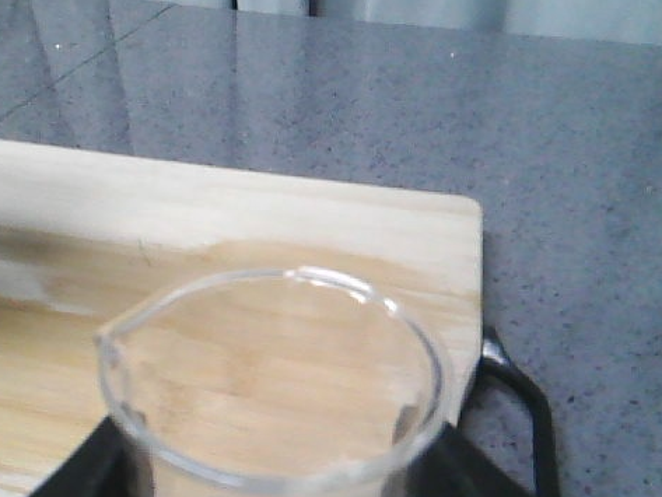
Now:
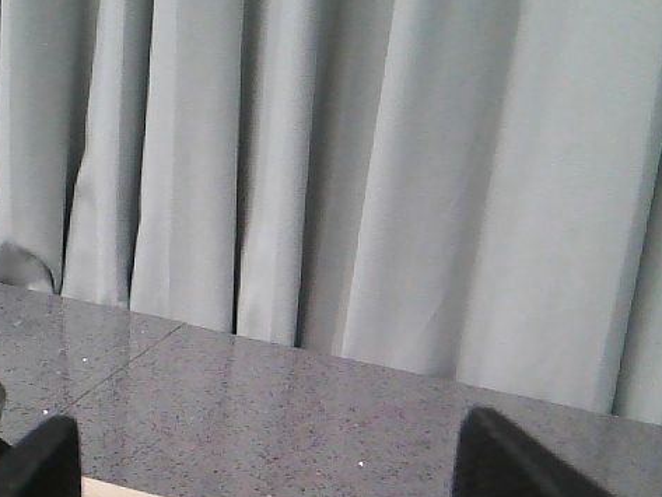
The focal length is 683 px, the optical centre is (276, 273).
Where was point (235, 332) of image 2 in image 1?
[236, 7]
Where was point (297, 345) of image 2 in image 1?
[312, 13]
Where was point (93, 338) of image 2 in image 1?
[65, 25]
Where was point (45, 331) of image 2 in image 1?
[8, 23]
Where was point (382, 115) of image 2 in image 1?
out of view
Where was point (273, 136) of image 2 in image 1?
out of view
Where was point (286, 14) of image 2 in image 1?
out of view
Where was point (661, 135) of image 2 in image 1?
out of view
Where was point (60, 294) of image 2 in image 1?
out of view
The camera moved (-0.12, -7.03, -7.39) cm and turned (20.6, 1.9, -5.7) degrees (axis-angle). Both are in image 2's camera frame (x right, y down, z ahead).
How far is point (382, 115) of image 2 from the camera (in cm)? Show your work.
In image 1: out of view, so can't triangulate
Depth ≈ 60.3 cm
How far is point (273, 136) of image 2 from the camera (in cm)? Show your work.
In image 1: out of view, so can't triangulate
Depth ≈ 64.8 cm
